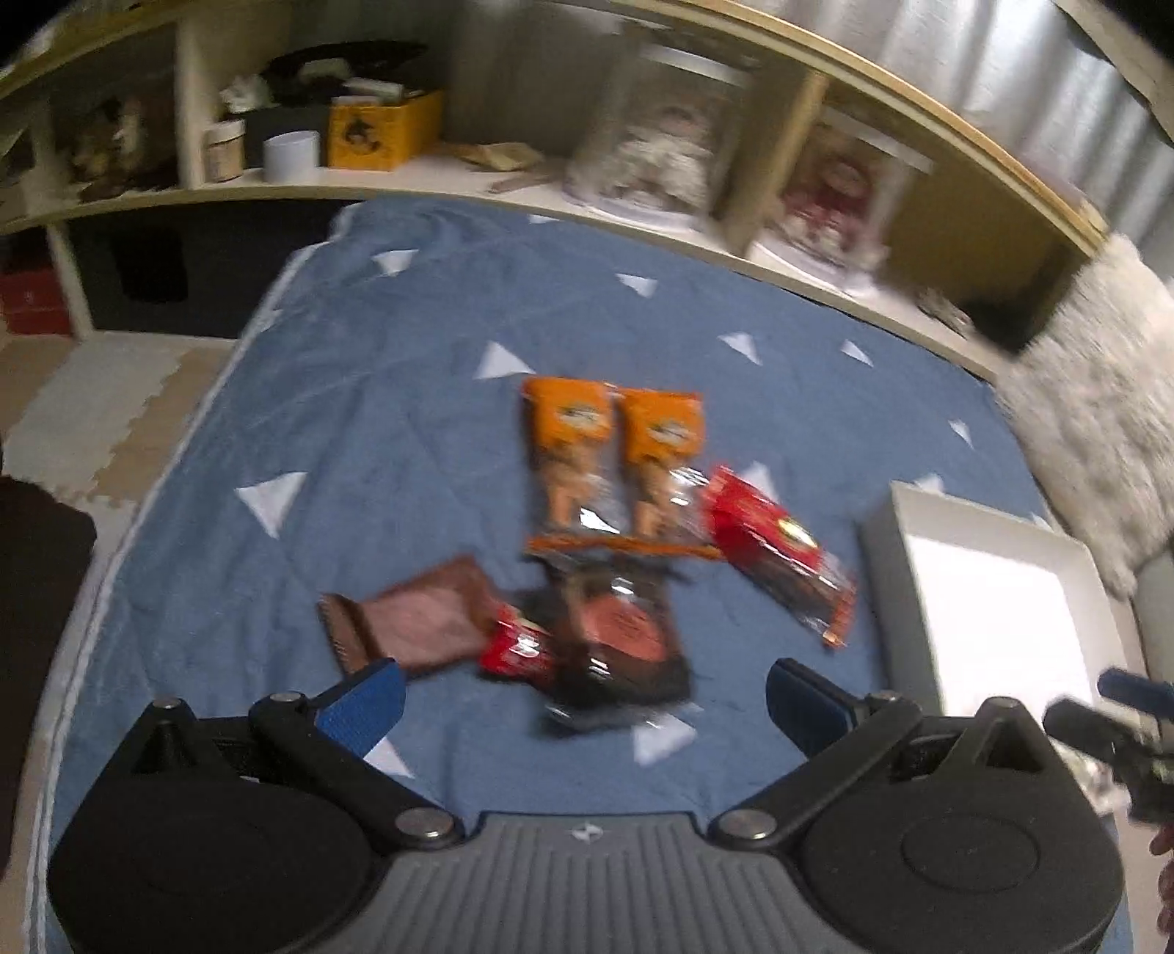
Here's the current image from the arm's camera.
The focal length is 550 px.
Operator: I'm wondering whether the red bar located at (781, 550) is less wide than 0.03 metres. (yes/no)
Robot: No
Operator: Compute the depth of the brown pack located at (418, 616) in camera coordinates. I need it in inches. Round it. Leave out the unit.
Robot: 10
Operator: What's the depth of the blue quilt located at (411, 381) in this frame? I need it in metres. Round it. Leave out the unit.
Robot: 0.34
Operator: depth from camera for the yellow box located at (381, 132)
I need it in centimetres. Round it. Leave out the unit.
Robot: 49
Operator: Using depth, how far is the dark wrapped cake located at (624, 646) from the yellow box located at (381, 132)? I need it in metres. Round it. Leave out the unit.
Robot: 0.63
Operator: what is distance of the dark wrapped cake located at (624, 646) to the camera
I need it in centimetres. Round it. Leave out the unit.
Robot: 25
